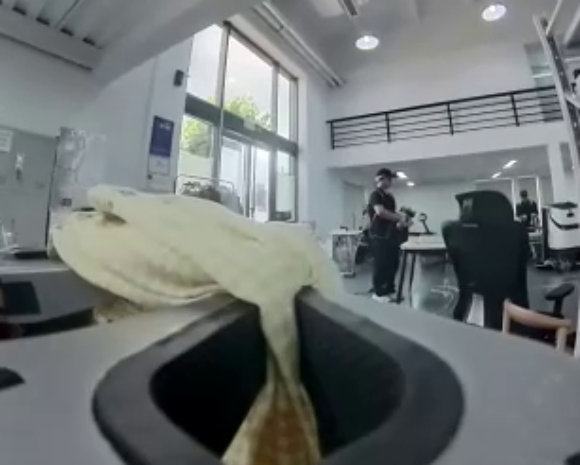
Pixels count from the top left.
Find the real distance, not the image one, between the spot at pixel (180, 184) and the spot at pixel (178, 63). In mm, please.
Estimated: 1621 millimetres.

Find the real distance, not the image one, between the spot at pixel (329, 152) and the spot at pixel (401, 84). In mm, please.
Estimated: 2550 millimetres.

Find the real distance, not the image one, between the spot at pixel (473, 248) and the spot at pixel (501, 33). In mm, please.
Estimated: 6999 millimetres.

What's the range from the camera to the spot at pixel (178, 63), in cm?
The spot at pixel (178, 63) sits about 311.0 centimetres away.

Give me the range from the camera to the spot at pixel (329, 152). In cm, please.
About 721.2 centimetres.

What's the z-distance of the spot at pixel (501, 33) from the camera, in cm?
Maybe 471.0 centimetres.

